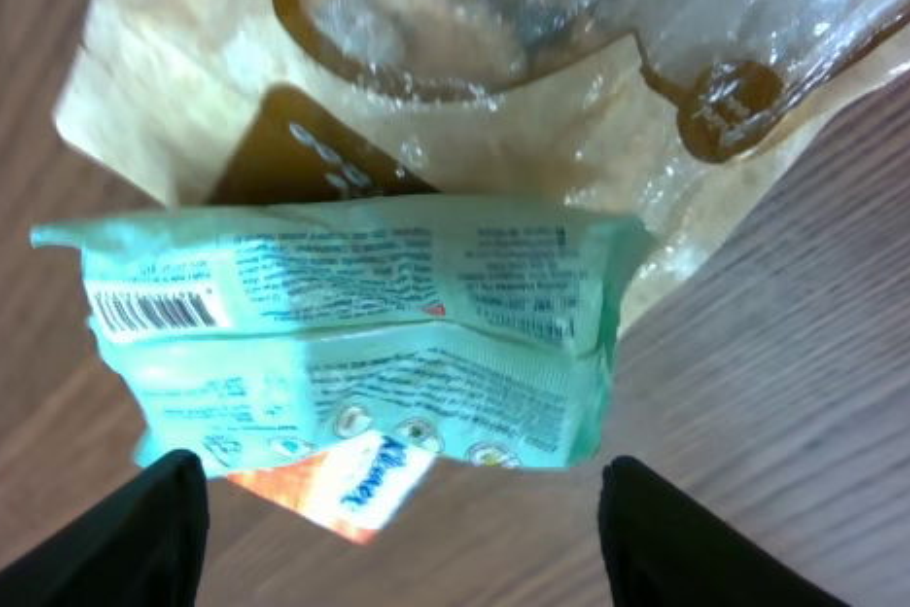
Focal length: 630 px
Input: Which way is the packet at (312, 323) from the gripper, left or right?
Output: Left.
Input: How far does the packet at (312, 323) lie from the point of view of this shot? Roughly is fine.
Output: 122 millimeters.
